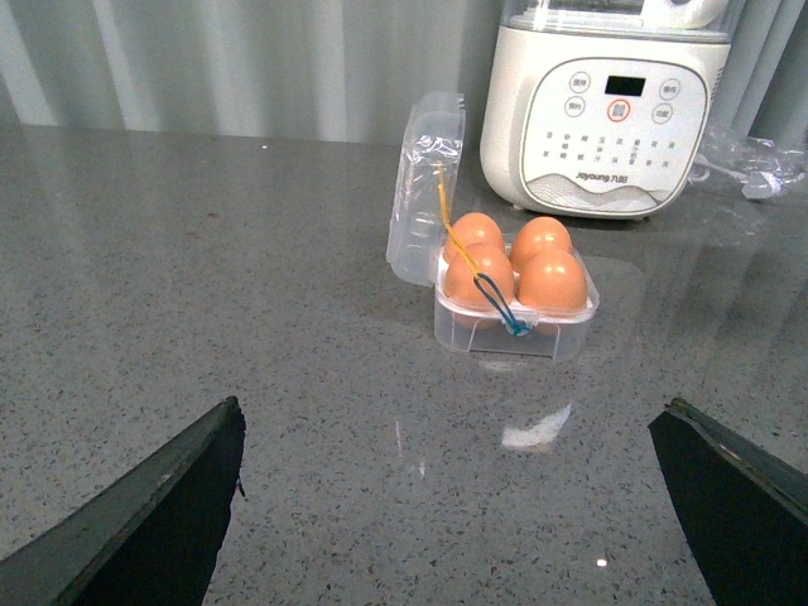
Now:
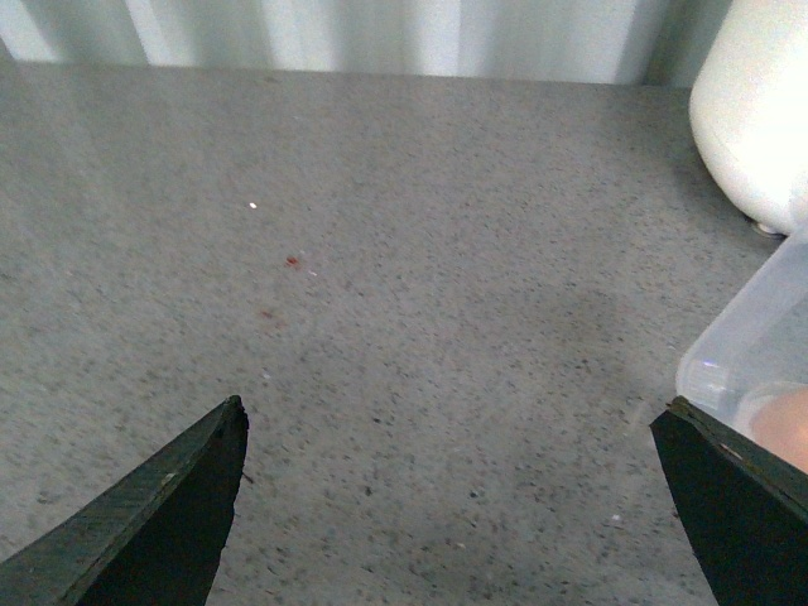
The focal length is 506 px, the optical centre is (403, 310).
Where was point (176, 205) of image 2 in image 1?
[136, 193]
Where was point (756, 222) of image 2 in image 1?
[512, 204]
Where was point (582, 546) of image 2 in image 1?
[351, 315]
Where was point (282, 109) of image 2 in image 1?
[219, 154]
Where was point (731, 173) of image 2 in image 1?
[488, 175]
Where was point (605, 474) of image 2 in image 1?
[374, 293]
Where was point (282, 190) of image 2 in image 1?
[211, 189]
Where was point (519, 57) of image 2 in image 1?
[388, 130]
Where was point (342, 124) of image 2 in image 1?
[260, 162]
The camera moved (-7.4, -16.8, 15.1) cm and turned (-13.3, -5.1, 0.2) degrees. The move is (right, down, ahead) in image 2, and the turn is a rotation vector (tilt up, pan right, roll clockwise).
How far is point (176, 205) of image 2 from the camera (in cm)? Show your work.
In image 1: (136, 193)
Lens distortion: small
Without the rotation = (136, 193) rotated by (13.3, 5.1, -0.2) degrees = (171, 69)
Parallax in y = 69 - 205 = -136 px
Pixels from centre = 69 - 310 = -241 px
Depth = (focal length * move down - pixels from centre * move ahead) / parallax = (506 * (-16.8) - (-241) * 15.1) / (-136) = (-8500.8 - (-3639.1)) / (-136) = -4861.7 / (-136) = 35.7 cm
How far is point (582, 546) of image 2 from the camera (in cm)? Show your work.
In image 1: (351, 315)
Lens distortion: small
Without the rotation = (351, 315) rotated by (13.3, 5.1, -0.2) degrees = (396, 196)
Parallax in y = 196 - 546 = -350 px
Pixels from centre = 196 - 310 = -114 px
Depth = (focal length * move down - pixels from centre * move ahead) / parallax = (506 * (-16.8) - (-114) * 15.1) / (-350) = (-8500.8 - (-1721.4)) / (-350) = -6779.4 / (-350) = 19.4 cm
